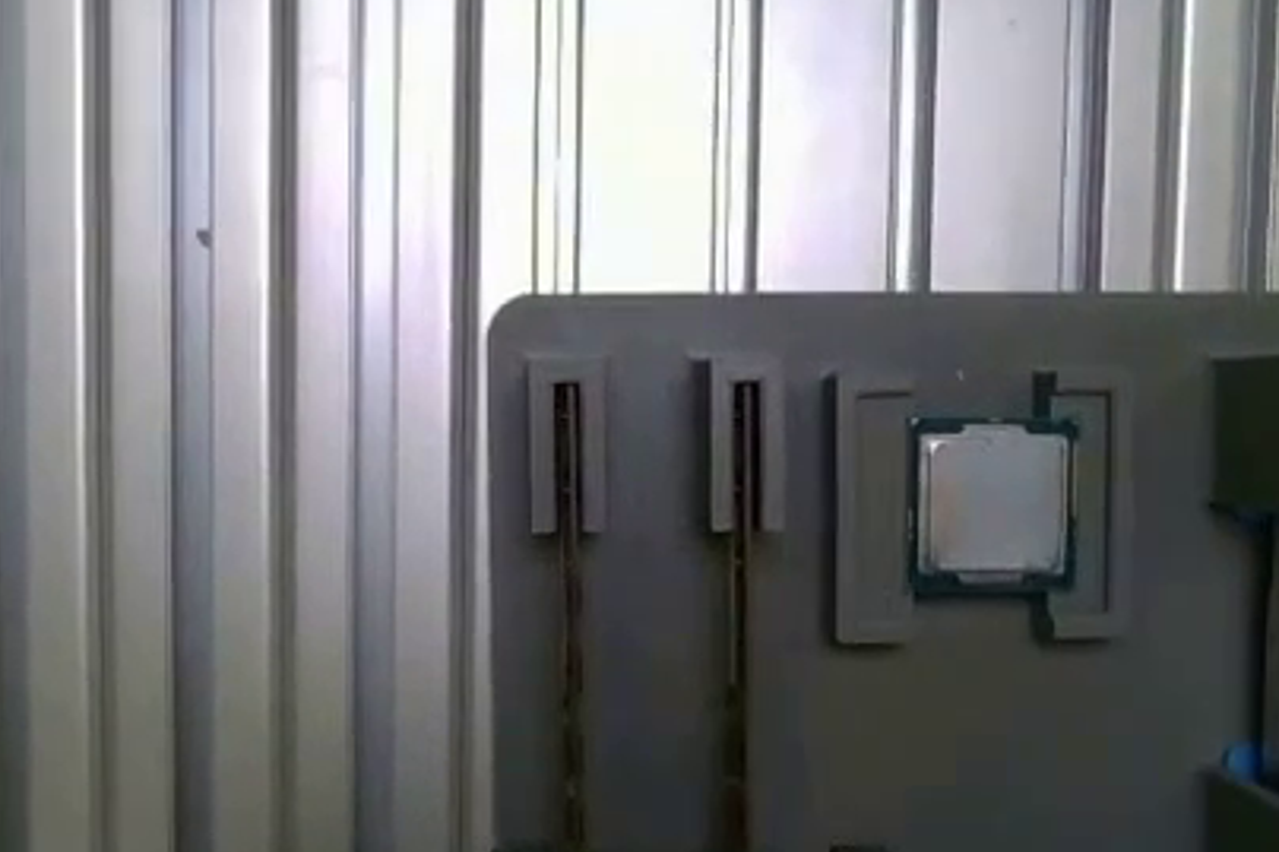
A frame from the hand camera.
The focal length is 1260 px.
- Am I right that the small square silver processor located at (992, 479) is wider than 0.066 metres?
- no
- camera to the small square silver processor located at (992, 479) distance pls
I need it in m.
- about 0.262 metres
